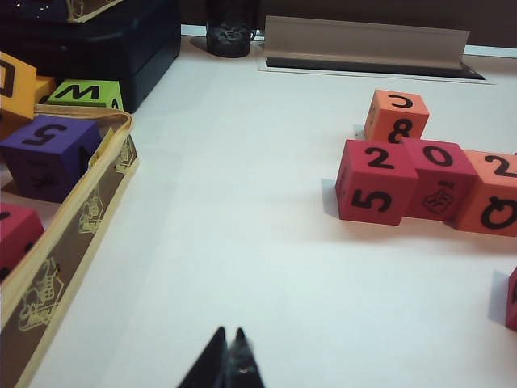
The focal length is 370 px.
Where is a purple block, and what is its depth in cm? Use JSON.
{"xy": [47, 153], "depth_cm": 26.8}
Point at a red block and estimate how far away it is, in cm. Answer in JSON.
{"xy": [377, 177], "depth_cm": 28.4}
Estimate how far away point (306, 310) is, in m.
0.240
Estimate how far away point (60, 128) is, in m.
0.292
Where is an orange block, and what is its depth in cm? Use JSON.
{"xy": [489, 209], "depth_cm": 29.9}
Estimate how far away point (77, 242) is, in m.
0.247
